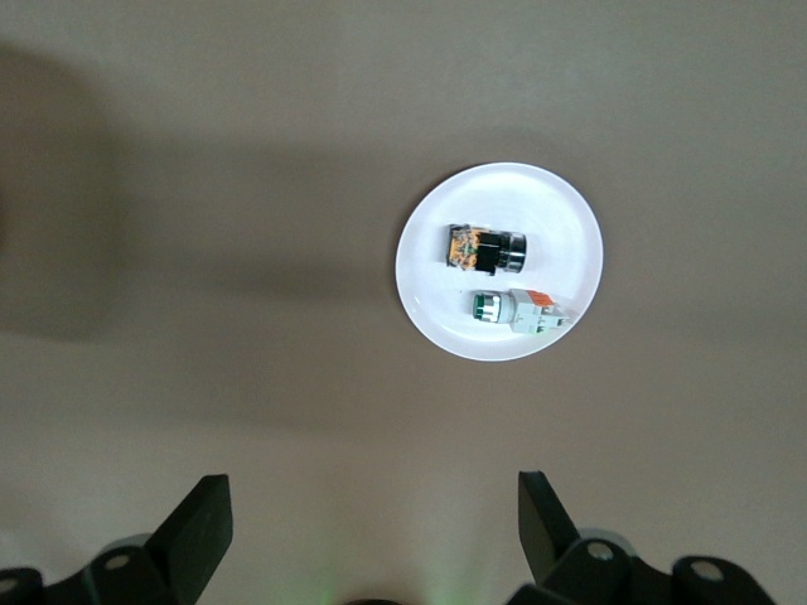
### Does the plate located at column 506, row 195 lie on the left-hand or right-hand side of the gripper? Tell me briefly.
Right, as far as I can tell.

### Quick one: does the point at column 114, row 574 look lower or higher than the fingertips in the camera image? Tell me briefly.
In the camera image, the point at column 114, row 574 appears lower than the fingertips.

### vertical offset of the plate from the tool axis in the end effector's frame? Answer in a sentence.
Move 12.2 centimetres up.

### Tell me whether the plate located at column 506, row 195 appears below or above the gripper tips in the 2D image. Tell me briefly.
The plate located at column 506, row 195 appears above the gripper tips in the 2D image.

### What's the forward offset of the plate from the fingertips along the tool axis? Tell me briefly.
Close to 27.1 centimetres.

